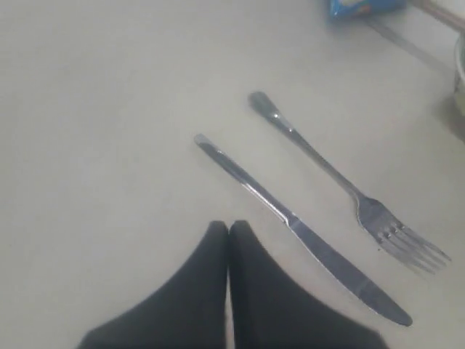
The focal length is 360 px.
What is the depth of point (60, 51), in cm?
38.4
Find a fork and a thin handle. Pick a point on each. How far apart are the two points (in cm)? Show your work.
Fork: at (394, 236), depth ≈ 27.1 cm
Thin handle: at (262, 105), depth ≈ 33.9 cm
Gap in the image plane ≈ 14.4 cm
Depth gap = 33.9 - 27.1 = 6.8 cm
Straight-line distance = √(gap in the image plane² + depth gap²) = √(14.4² + 6.8²) = 15.9 cm
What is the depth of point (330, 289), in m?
0.256
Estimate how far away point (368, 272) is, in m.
0.260
